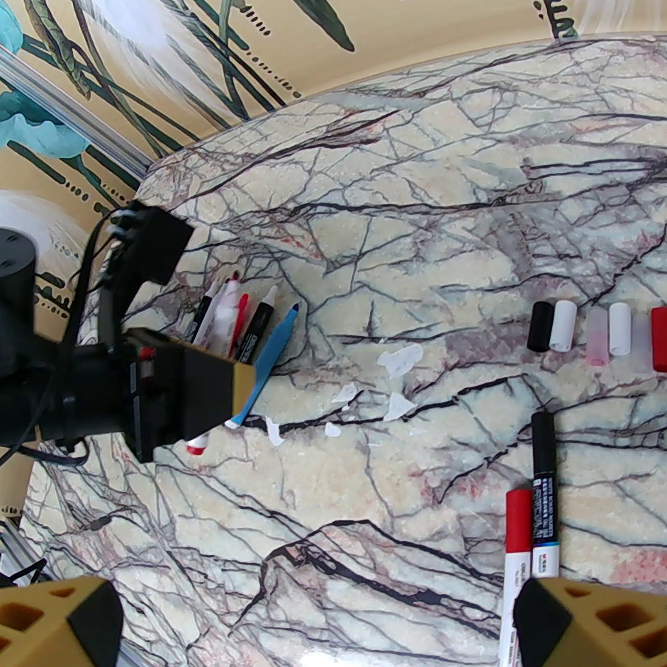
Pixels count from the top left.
> Is the black-capped pen at (541, 464) less than 100 mm from where the fingers end?
No
> Is the pen caps less than 130 mm from where the fingers end?
No
> Is the red-capped pen at (518, 527) less than 300 mm from where the fingers end?
Yes
> Is the red cap at (661, 339) less than 400 mm from where the fingers end?
Yes
> Is the white cap at (563, 324) less than 150 mm from where the fingers end?
No
